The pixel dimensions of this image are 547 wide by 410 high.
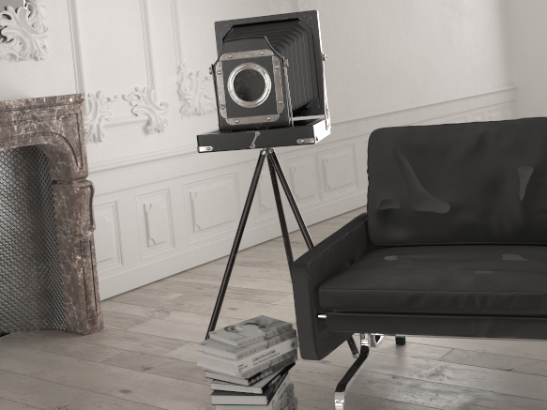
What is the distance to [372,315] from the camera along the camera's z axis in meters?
2.86

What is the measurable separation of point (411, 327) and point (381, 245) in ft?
2.45

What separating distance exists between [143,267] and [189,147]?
87cm

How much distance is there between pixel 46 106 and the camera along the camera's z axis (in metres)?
4.10

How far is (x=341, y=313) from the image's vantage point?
9.52 feet

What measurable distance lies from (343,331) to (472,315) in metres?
0.43

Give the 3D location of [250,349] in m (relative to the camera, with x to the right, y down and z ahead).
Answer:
(-0.08, 0.48, 2.89)

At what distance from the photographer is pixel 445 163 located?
3.46 meters

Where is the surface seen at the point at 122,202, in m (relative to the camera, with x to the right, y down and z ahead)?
(-0.93, -0.02, 5.14)

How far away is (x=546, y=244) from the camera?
3277mm

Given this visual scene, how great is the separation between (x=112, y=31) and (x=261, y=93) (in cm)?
191

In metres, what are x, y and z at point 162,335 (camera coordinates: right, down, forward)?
(-0.55, 0.64, 4.27)

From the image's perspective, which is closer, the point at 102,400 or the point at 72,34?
the point at 102,400

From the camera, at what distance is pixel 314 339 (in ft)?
9.71

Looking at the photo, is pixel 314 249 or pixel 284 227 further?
pixel 284 227

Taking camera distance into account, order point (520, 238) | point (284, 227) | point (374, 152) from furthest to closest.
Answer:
point (284, 227)
point (374, 152)
point (520, 238)

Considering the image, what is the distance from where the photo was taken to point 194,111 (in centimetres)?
559

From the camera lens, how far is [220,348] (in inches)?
115

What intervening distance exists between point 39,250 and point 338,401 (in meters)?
2.12

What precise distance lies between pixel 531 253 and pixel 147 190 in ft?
9.28

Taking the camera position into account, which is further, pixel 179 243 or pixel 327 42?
pixel 327 42

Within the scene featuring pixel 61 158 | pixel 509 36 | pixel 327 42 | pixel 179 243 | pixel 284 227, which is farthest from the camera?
pixel 509 36

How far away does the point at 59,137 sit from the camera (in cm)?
418
